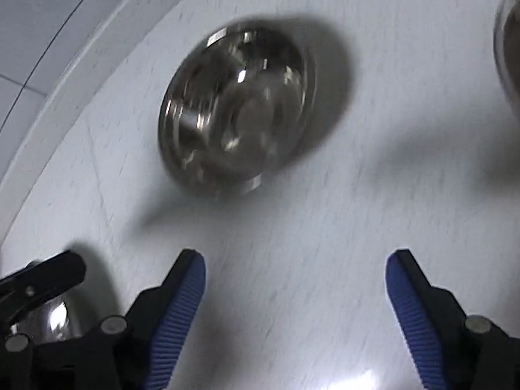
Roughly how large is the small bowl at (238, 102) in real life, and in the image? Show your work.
Physical span ≈ 13.8 cm
Edge pixels: (185, 187), (285, 33)
Apparent span = √((285 - 185)² + (187 - 33)²) = 184 px
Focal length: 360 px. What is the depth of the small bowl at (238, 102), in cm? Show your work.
Distance from the camera = focal length · physical span / apparent span = 360 · 13.8 / 184 = 27.0 cm
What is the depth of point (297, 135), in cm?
25.0
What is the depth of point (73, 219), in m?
0.370
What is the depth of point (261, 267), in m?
0.245
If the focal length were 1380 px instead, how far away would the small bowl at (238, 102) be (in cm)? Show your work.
Distance from the camera = focal length · physical span / apparent span = 1380 · 13.8 / 184 = 103.5 cm
